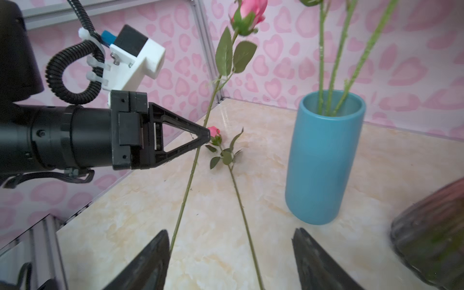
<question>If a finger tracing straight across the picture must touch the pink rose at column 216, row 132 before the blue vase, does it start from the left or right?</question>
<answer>Left.</answer>
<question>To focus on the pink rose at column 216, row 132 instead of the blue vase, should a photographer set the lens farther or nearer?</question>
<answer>Farther.</answer>
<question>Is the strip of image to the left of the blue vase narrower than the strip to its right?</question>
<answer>No.</answer>
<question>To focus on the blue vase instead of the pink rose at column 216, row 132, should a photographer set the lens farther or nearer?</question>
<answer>Nearer.</answer>
